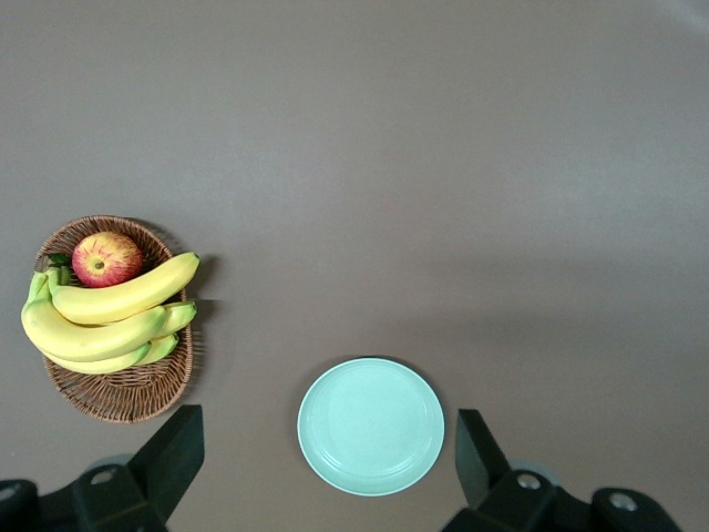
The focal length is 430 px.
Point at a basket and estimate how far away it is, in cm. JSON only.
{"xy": [122, 400], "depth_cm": 59.5}
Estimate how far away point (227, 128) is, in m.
0.559
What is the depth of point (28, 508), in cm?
9.5
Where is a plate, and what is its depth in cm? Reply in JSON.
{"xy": [371, 425], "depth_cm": 60.2}
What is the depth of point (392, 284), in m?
0.579
